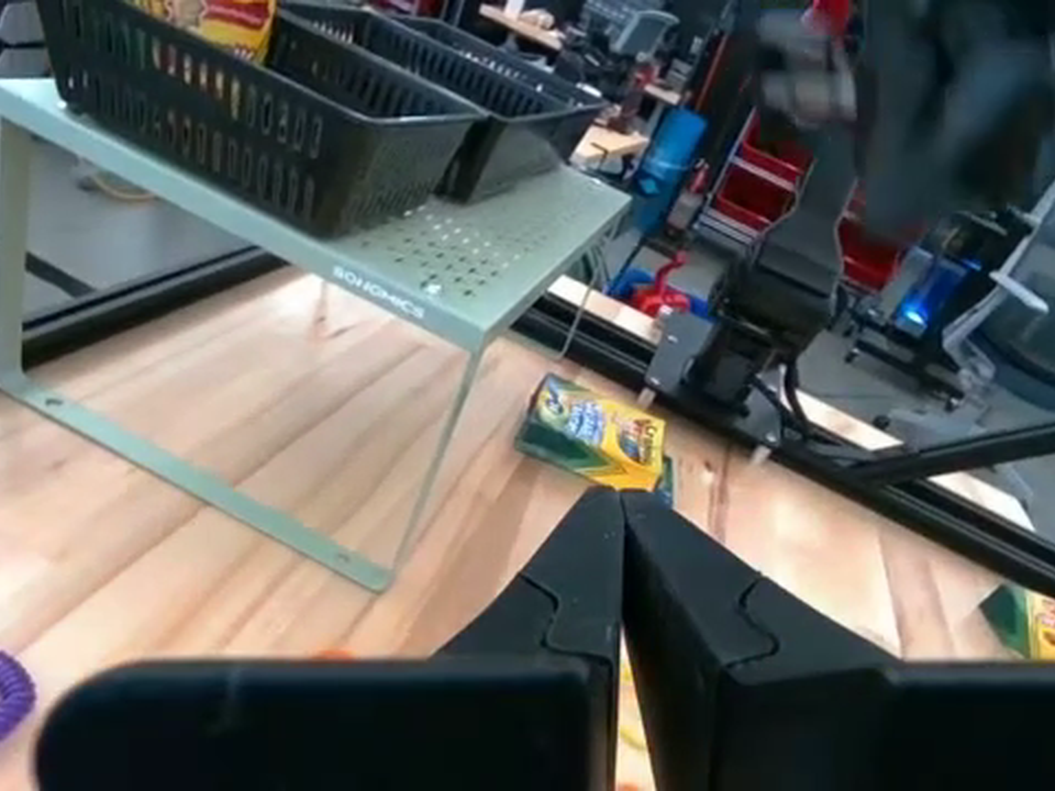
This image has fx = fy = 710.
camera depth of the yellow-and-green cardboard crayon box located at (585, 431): 19 inches
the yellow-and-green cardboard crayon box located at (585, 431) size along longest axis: 4 inches
